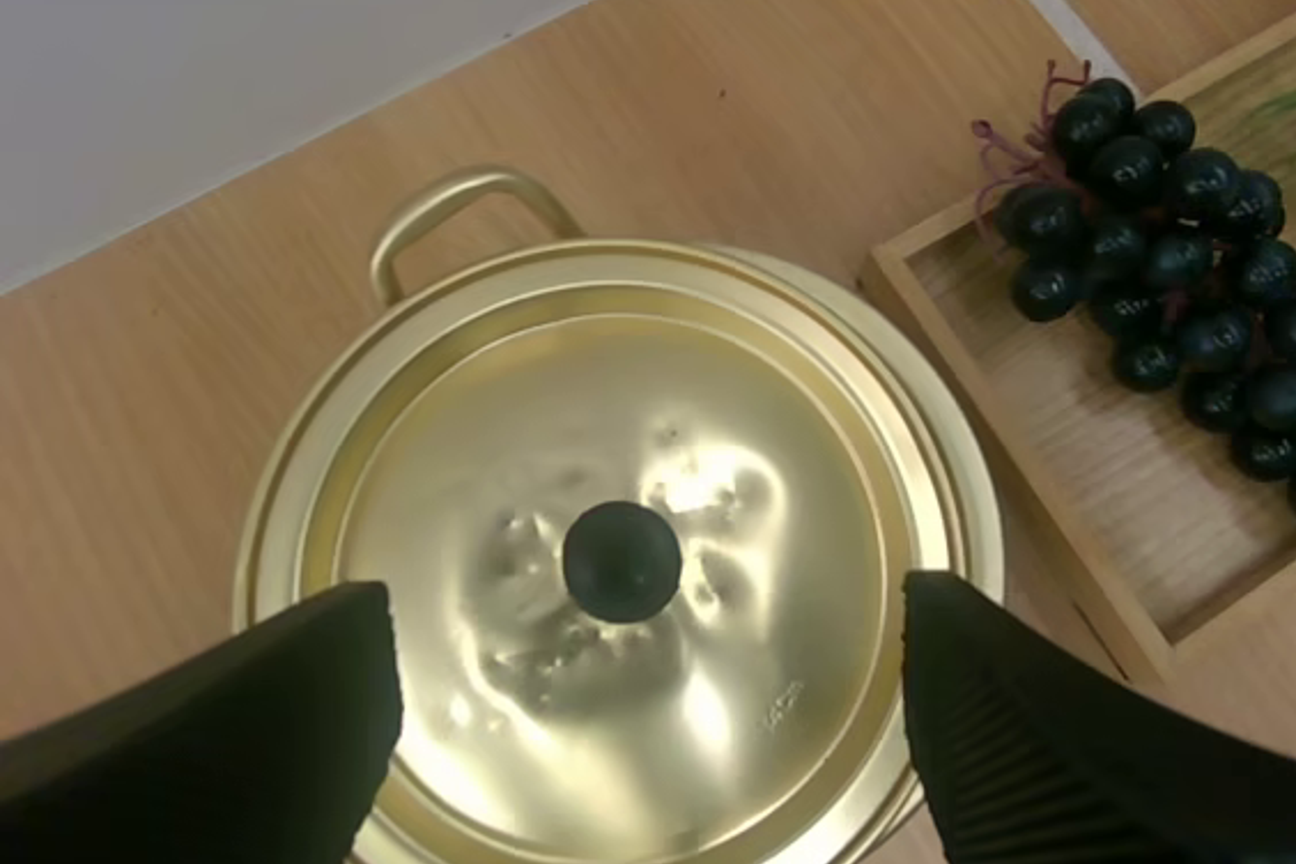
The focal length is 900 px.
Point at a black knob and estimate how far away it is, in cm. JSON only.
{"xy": [621, 548], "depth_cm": 18.9}
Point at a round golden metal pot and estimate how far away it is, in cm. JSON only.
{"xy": [651, 787], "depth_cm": 20.4}
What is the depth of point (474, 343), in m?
0.227
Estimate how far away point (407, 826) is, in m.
0.195
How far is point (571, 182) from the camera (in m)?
0.320
